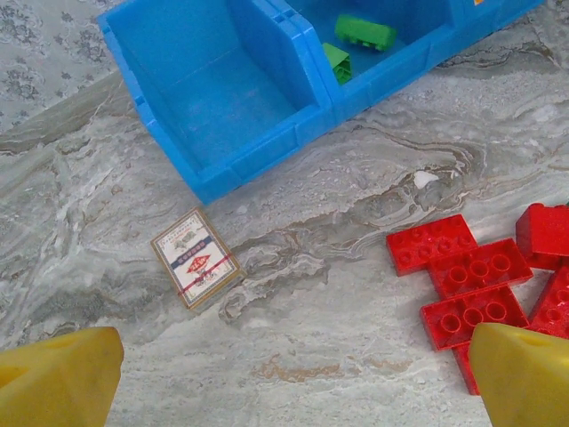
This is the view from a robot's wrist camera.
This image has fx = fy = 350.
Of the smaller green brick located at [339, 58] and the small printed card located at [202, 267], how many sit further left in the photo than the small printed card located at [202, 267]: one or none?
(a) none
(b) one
a
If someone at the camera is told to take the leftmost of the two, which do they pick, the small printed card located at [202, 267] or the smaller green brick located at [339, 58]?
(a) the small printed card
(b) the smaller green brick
a
